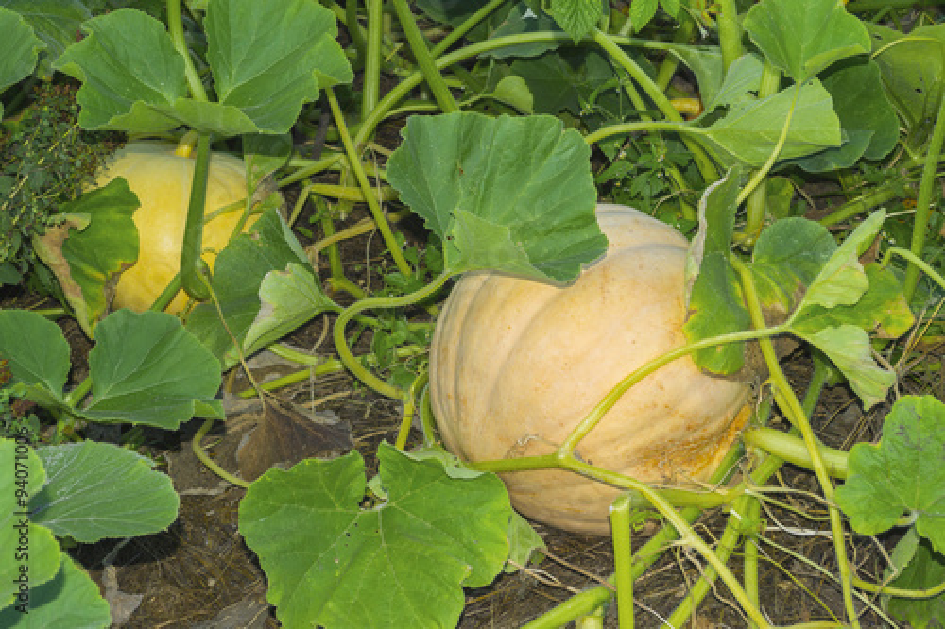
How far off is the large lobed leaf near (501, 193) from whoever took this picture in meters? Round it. The depth is 1.6 metres.
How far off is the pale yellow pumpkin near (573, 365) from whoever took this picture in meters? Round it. The depth is 1.6 metres.
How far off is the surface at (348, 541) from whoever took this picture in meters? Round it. The depth is 1.5 metres.
